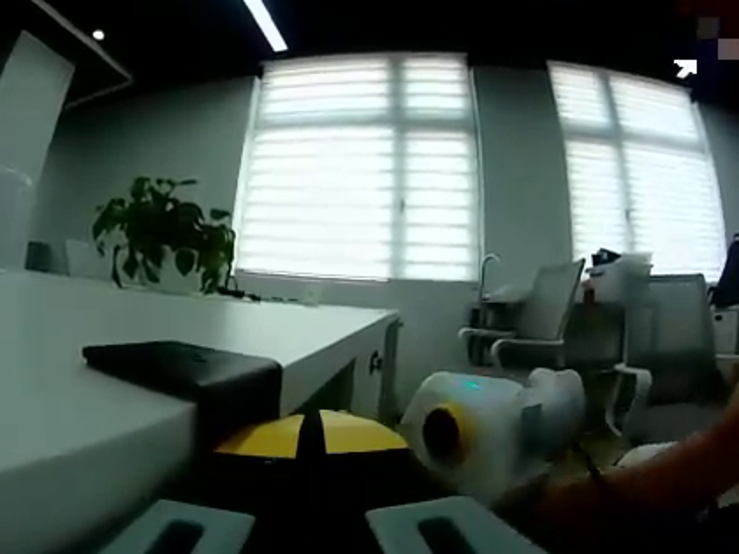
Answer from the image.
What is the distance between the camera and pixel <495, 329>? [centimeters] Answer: 202.3 cm
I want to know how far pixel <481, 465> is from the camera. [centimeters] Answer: 13.4 cm
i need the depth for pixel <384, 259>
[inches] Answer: 95.7 in
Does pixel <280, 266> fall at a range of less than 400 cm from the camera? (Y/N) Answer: Y
